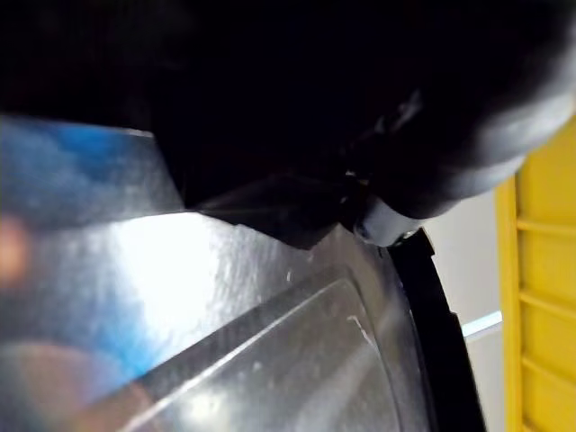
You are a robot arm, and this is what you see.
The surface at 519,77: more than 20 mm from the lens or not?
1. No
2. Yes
2
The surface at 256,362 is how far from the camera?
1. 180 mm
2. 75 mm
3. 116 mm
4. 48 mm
2
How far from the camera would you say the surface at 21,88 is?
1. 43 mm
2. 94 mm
1
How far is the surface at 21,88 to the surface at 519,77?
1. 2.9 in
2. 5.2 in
1
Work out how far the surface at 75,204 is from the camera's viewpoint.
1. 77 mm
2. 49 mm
2
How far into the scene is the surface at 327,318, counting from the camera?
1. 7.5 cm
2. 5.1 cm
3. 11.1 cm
3
